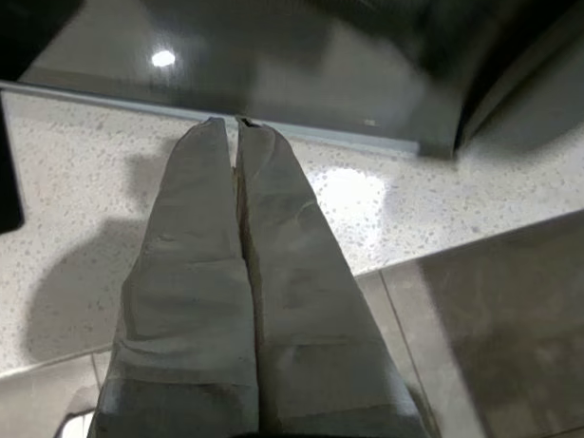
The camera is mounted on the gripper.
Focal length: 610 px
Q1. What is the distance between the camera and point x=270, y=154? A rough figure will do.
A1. approximately 12 cm

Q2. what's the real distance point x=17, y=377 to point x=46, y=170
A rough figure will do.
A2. approximately 14 cm

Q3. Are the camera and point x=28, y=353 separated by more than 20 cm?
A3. yes

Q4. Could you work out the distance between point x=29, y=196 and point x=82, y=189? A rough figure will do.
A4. approximately 4 cm

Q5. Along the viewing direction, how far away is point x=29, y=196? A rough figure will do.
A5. approximately 41 cm

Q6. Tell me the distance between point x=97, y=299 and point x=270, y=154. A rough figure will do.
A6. approximately 32 cm

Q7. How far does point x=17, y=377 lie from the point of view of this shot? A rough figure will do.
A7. approximately 39 cm

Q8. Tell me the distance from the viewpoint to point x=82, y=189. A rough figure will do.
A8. approximately 41 cm

